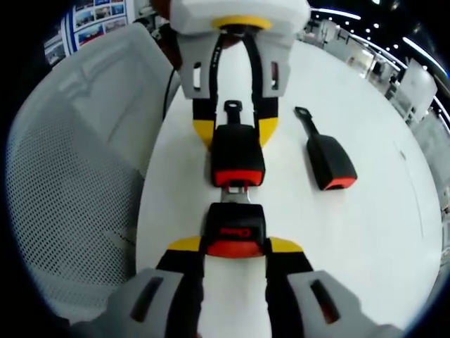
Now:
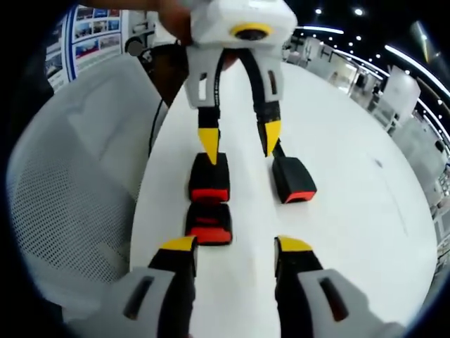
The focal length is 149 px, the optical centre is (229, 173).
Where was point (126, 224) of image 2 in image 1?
[131, 213]
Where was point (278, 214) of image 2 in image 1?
[315, 203]
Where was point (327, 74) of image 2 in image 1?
[345, 58]
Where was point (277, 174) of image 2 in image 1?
[314, 154]
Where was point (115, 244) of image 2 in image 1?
[118, 239]
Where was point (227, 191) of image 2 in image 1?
[261, 173]
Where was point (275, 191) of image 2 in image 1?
[312, 175]
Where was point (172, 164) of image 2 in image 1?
[188, 139]
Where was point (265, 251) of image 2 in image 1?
hidden
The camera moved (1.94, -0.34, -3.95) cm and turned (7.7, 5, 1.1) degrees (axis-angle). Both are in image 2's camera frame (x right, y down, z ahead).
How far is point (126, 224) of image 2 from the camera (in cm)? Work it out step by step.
In image 1: (131, 213)
Lens distortion: too large to triangulate
Depth by eye ≈ 17.2 cm
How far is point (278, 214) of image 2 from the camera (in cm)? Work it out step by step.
In image 1: (315, 203)
Lens distortion: too large to triangulate
Depth by eye ≈ 18.4 cm
